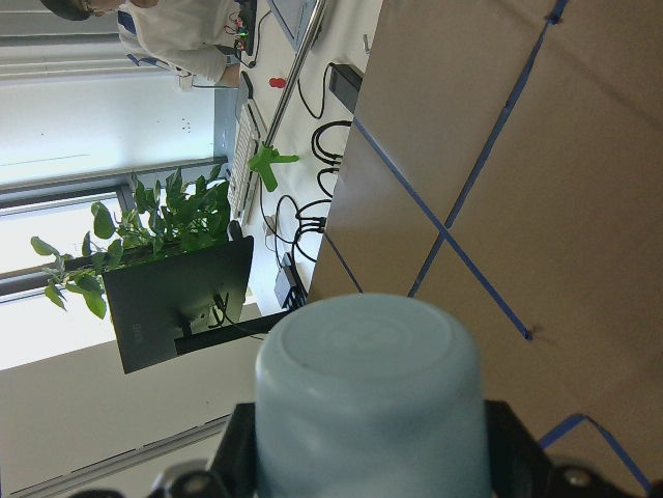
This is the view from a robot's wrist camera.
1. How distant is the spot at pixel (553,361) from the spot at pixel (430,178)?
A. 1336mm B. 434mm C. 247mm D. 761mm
C.
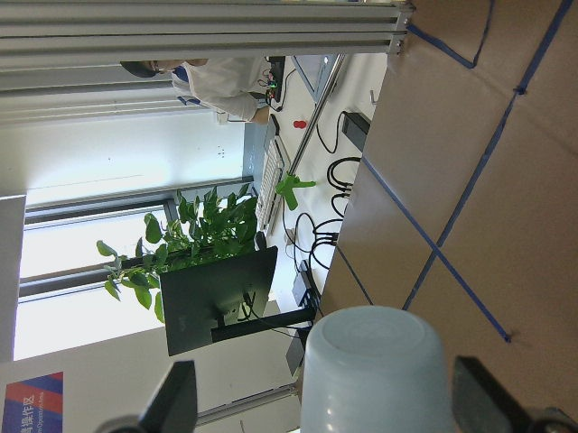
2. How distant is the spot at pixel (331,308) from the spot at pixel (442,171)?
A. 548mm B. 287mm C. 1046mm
A.
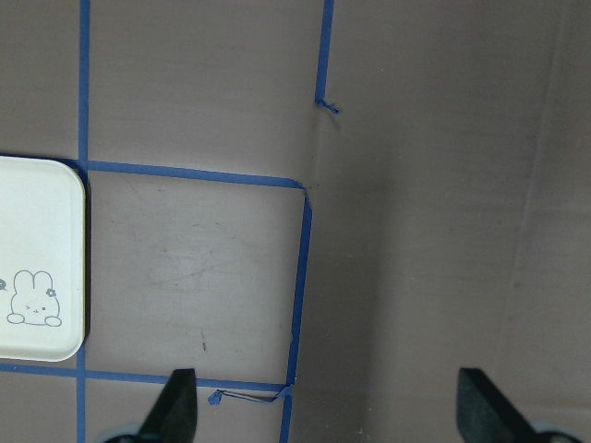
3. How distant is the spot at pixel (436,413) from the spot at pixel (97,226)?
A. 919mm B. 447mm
B.
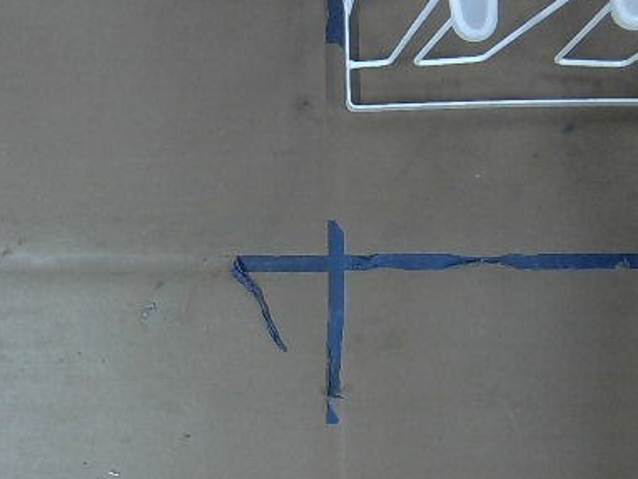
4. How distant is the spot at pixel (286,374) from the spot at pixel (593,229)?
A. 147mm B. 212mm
B.
